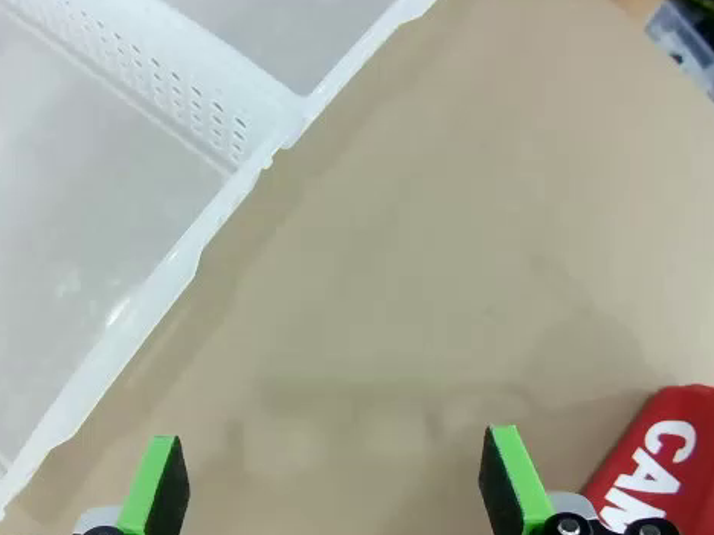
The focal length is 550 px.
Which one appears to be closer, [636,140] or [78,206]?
[78,206]

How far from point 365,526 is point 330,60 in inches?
9.55

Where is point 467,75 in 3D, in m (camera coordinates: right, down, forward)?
(0.065, -0.112, 0.306)

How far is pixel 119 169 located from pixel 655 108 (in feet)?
1.114

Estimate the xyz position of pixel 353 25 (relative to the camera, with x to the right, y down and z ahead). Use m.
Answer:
(-0.001, -0.138, 0.295)

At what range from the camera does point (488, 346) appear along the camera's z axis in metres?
0.280

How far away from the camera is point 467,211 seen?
0.291 m

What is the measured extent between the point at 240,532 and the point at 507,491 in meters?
0.165

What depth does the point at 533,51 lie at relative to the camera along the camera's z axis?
32.1 centimetres

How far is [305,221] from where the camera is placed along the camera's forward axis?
0.271 meters

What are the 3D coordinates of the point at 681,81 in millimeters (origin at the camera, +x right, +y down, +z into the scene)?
(242, -139, 349)

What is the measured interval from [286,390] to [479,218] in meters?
0.135

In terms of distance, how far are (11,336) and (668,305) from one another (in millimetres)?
371

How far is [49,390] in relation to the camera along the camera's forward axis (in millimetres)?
229

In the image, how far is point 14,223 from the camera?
23.9cm

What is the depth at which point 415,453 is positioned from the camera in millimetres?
263

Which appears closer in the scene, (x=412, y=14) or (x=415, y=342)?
(x=412, y=14)

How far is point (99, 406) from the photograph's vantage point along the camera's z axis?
9.25 inches

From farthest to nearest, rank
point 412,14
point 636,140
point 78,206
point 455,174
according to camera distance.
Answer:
1. point 636,140
2. point 455,174
3. point 78,206
4. point 412,14

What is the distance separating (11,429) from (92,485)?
48mm

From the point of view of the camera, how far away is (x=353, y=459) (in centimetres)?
25.6

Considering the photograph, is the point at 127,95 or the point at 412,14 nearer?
the point at 412,14

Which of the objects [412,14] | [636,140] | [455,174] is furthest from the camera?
[636,140]
